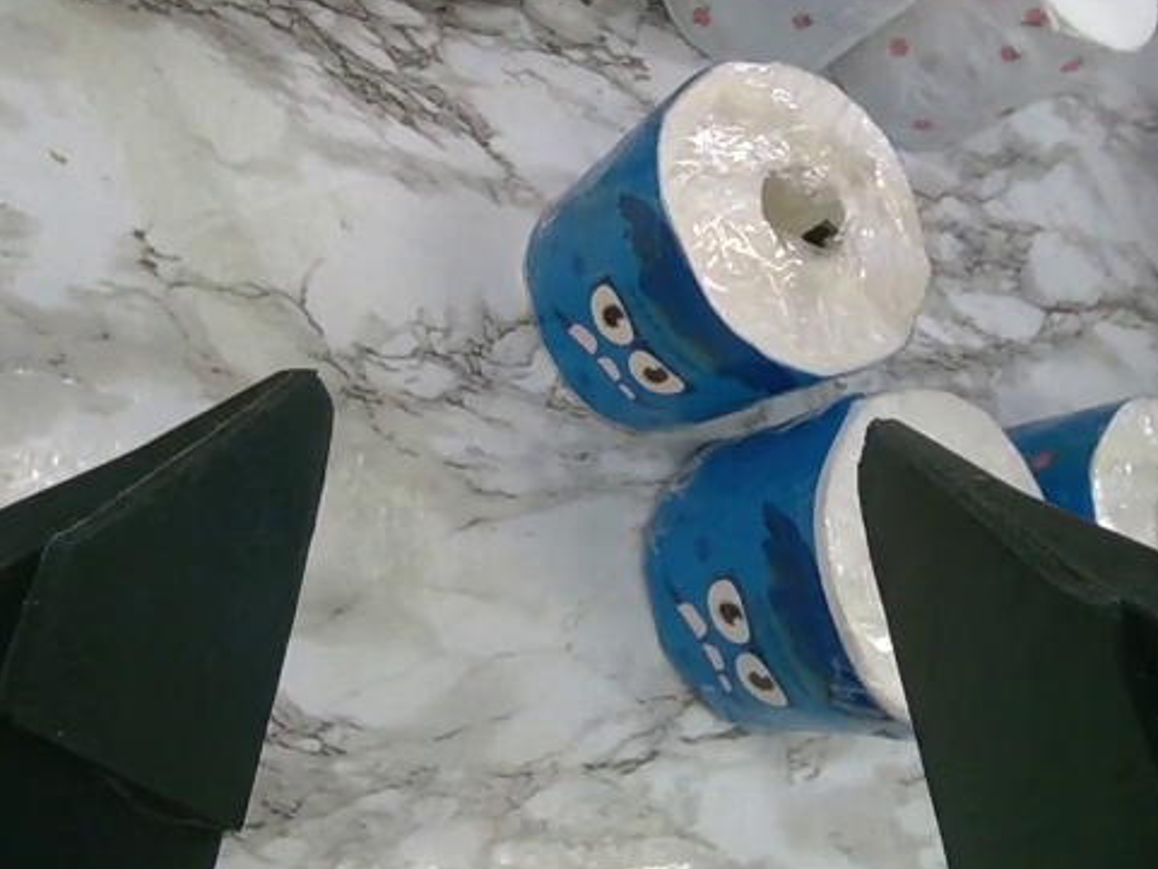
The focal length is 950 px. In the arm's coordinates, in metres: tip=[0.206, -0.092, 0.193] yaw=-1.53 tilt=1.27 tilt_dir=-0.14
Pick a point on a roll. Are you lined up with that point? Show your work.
Roll: pixel (730, 265)
Going straight down, the gripper lands at: (312, 556)
Offset right in the image ≈ 0.090 m
Offset up in the image ≈ 0.079 m
Image right, in the arm's axes = (cos(yaw), sin(yaw)) = (cos(-1.53), sin(-1.53)) = (0.041, -0.999)
Image up, in the arm's axes = (-sin(yaw), cos(yaw)) = (0.999, 0.041)
Move = offset right × image right + offset up × image up = 0.090 × (0.041, -0.999) + 0.079 × (0.999, 0.041) = (0.083, -0.087) m
New position = tip + move = (0.206, -0.092) + (0.083, -0.087) = (0.289, -0.179) m
Distance to move = √(0.083² + (-0.087)²) = 0.120 m
Lined up (within 0.02 m)? 0.120 ≥ 0.02, so no
